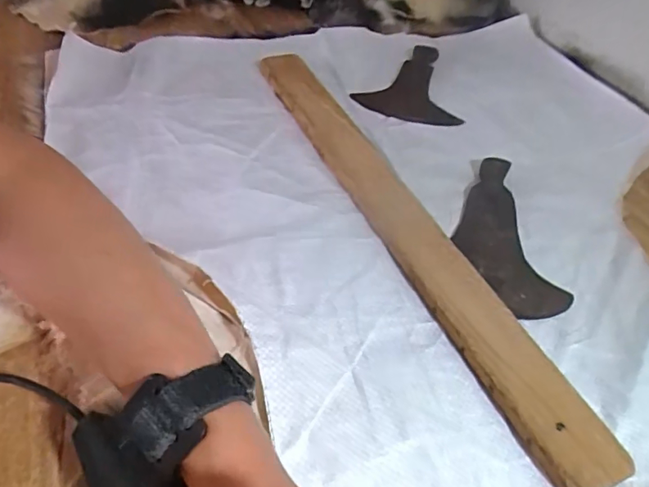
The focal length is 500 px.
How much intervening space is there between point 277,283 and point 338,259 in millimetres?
50

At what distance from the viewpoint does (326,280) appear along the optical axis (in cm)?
35.7

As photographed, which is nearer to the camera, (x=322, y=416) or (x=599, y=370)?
(x=322, y=416)

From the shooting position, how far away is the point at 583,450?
0.914 ft

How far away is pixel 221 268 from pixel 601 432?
251 mm

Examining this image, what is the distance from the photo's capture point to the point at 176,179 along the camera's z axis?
0.417 metres

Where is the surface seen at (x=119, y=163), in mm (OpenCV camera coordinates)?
(-175, -69, 430)

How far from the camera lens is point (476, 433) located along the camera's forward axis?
0.963 feet

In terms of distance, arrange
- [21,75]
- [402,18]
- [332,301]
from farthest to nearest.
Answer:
[402,18] > [21,75] > [332,301]

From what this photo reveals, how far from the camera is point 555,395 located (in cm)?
29.7

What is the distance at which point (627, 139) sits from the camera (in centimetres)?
49.7

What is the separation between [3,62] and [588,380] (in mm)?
625

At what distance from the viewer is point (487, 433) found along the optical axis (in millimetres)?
294

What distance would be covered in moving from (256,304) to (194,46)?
1.189 ft

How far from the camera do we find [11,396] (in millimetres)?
300

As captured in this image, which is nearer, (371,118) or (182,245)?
(182,245)

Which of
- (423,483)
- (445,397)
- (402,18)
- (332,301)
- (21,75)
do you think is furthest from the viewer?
(402,18)

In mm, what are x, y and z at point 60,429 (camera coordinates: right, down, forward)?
(-152, 107, 289)

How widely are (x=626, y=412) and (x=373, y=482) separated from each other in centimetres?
16.7

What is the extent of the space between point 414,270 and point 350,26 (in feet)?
1.214

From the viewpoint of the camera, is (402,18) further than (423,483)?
Yes

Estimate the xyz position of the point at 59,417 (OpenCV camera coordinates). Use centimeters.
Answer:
(-15.6, 10.2, 29.3)

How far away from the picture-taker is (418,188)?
439 mm
